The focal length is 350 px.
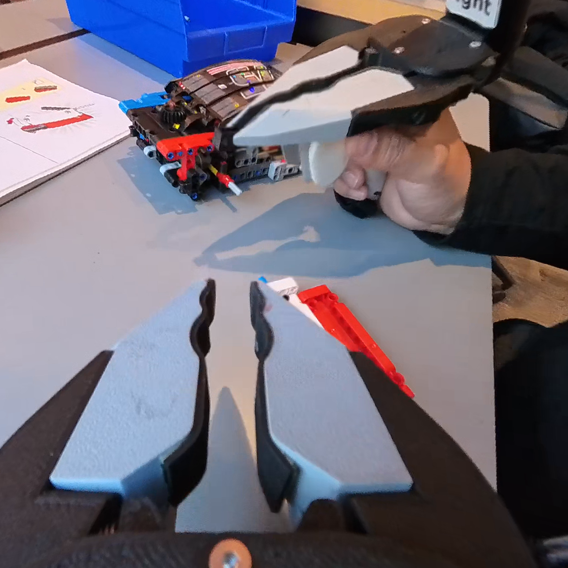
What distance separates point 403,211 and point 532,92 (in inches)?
35.75

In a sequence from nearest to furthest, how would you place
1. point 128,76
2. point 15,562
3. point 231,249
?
point 15,562
point 231,249
point 128,76

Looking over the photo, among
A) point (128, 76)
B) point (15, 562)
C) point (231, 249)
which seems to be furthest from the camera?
point (128, 76)

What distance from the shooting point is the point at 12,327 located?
0.180 meters

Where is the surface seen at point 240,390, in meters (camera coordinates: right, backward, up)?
(-0.026, -0.188, -0.059)

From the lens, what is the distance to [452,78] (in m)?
0.226

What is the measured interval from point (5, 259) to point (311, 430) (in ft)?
0.791

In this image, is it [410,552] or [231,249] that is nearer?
[410,552]

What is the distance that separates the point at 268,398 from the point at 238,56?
0.544m

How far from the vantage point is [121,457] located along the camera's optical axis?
6.1cm

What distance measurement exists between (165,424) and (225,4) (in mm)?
705

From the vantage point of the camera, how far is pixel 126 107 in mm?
288

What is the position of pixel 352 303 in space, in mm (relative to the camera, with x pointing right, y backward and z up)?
(44, -252, -15)

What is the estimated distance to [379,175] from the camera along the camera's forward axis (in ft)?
0.967

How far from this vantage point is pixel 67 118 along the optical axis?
0.346 metres

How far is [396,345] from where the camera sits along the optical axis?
234mm

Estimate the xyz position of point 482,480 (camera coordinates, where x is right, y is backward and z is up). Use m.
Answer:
(0.035, -0.067, -0.037)

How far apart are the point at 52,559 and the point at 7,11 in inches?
30.92

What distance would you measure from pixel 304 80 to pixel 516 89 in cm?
97.7

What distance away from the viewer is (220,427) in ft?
0.559

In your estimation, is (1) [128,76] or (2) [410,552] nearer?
(2) [410,552]

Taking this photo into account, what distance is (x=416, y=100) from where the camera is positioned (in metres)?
0.212
